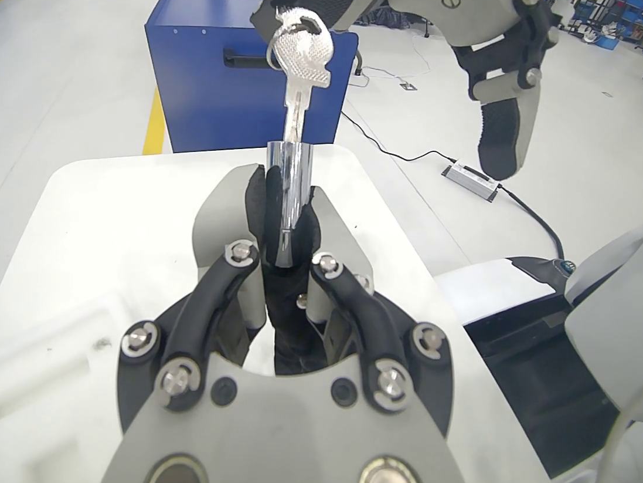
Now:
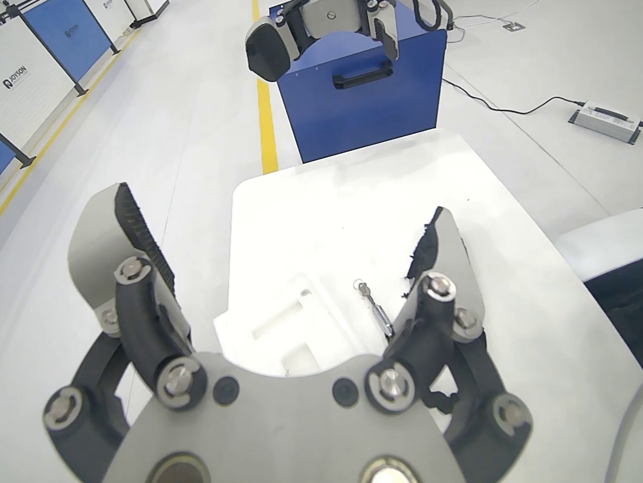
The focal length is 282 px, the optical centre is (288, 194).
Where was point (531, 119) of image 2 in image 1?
[413, 166]
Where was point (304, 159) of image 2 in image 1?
[175, 149]
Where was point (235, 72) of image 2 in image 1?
[135, 54]
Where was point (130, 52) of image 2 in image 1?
[15, 0]
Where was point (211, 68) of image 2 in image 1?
[109, 42]
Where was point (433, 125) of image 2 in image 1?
[330, 141]
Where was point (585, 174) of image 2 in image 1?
[452, 222]
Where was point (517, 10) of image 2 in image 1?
[413, 74]
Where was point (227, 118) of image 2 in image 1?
[111, 99]
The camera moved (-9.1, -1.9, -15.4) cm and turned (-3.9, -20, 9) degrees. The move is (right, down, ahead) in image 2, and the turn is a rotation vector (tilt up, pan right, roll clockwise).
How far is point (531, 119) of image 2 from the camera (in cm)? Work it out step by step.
Same point in image 1: (413, 166)
Lens distortion: too large to triangulate
Estimated depth ≈ 143.7 cm
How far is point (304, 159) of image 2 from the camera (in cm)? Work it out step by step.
Same point in image 1: (175, 149)
Lens distortion: small
Corrected for the turn = (175, 149) rotated by (3.9, 20, -9) degrees = (271, 143)
Shift in x = 271 − 304 = -33 px
Pixels from centre = 271 − 288 = -17 px
Depth = (focal length × move right − pixels from centre × move ahead) ÷ shift = (282 × (-9.1) − (-17) × (-15.4)) ÷ (-33) = (-2566.2 − 261.8) ÷ (-33) = -2828 ÷ (-33) = 85.7 cm
